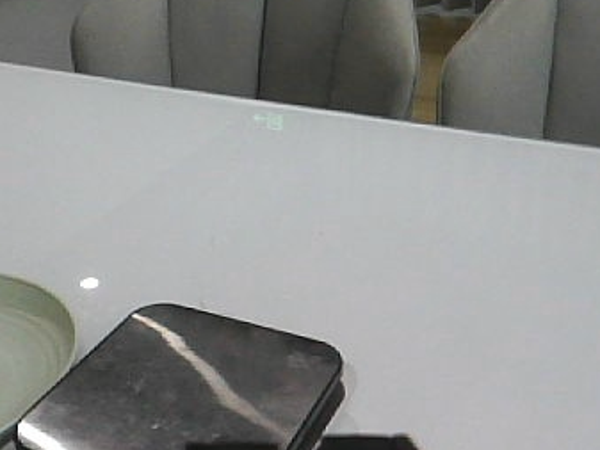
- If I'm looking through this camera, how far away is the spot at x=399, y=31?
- 1106 millimetres
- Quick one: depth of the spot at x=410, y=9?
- 1124 millimetres
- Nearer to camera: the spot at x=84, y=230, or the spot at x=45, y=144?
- the spot at x=84, y=230
